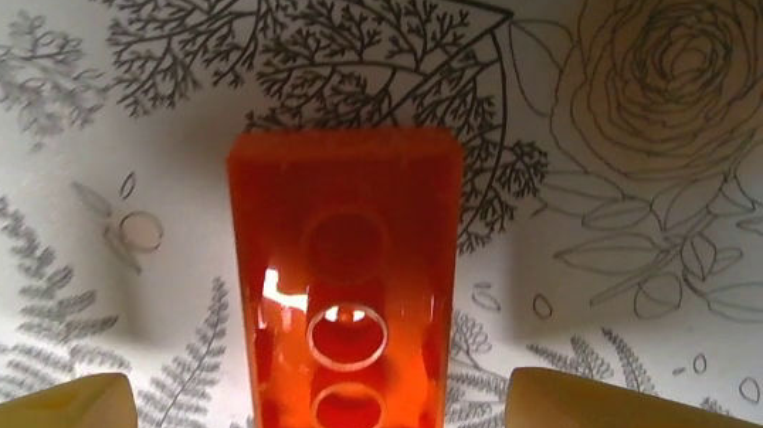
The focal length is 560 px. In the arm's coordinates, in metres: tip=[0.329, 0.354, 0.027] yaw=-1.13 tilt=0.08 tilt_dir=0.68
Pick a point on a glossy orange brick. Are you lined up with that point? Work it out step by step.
Glossy orange brick: pixel (345, 312)
Where the gripper would land: (320, 396)
Gap right in the picture ~ 0.005 m
Gap up in the picture ~ 0.017 m
Picture right, in the arm's axes = (cos(yaw), sin(yaw)) = (cos(-1.13), sin(-1.13)) = (0.427, -0.904)
Picture up, in the arm's axes = (-sin(yaw), cos(yaw)) = (0.904, 0.427)
Move = gap right * picture right + gap up * picture up = 0.005 * (0.427, -0.904) + 0.017 * (0.904, 0.427) = (0.018, 0.003) m
New position = tip + move = (0.329, 0.354) + (0.018, 0.003) = (0.347, 0.357) m
Length of the move = sqrt(0.018**2 + 0.003**2) = 0.018 m
Lined up (within 0.02 m)? 0.018 < 0.02, so yes
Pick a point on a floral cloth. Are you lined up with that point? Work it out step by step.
Floral cloth: pixel (26, 17)
Where the gripper would land: (320, 396)
Gap right in the picture ~ -0.043 m
Gap up in the picture ~ 0.062 m
Picture right, in the arm's axes = (cos(yaw), sin(yaw)) = (cos(-1.13), sin(-1.13)) = (0.427, -0.904)
Picture up, in the arm's axes = (-sin(yaw), cos(yaw)) = (0.904, 0.427)
Move = gap right * picture right + gap up * picture up = -0.043 * (0.427, -0.904) + 0.062 * (0.904, 0.427) = (0.038, 0.065) m
New position = tip + move = (0.329, 0.354) + (0.038, 0.065) = (0.367, 0.419) m
Length of the move = sqrt(0.038**2 + 0.065**2) = 0.075 m
Lined up (within 0.02 m)? 0.075 >= 0.02, so no
